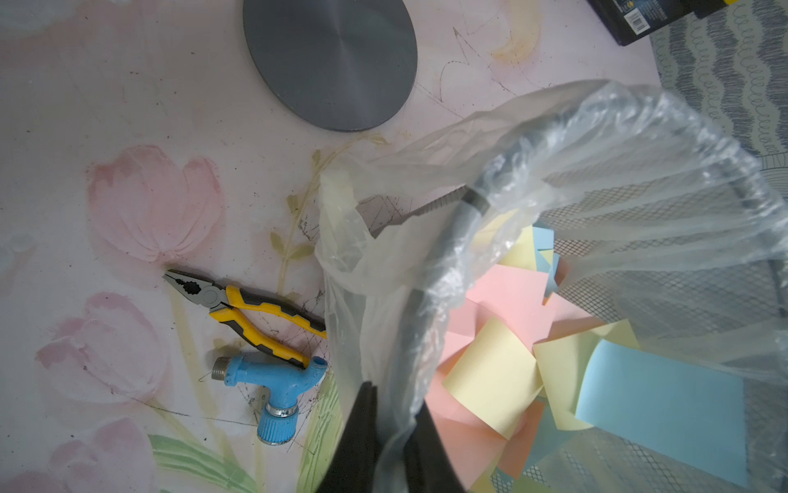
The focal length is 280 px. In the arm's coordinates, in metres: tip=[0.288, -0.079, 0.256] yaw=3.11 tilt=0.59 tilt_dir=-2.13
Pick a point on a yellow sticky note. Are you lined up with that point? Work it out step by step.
Yellow sticky note: at (493, 381)
Going straight down, the gripper lands at: (323, 294)
Gap right in the image ≈ 0.105 m
Gap up in the image ≈ -0.041 m
Image right, in the arm's axes = (cos(yaw), sin(yaw)) = (cos(3.11), sin(3.11)) = (-1.000, 0.032)
Image up, in the arm's axes = (-sin(yaw), cos(yaw)) = (-0.032, -1.000)
Move = gap right · image right + gap up · image up = 0.105 · (-1.000, 0.032) + (-0.041) · (-0.032, -1.000) = (-0.104, 0.044) m
Target = tip + move = (0.288, -0.079) + (-0.104, 0.044) = (0.184, -0.035) m
Distance to move = √((-0.104)² + 0.044²) = 0.113 m
Lined up (within 0.02 m)? 0.113 ≥ 0.02, so no
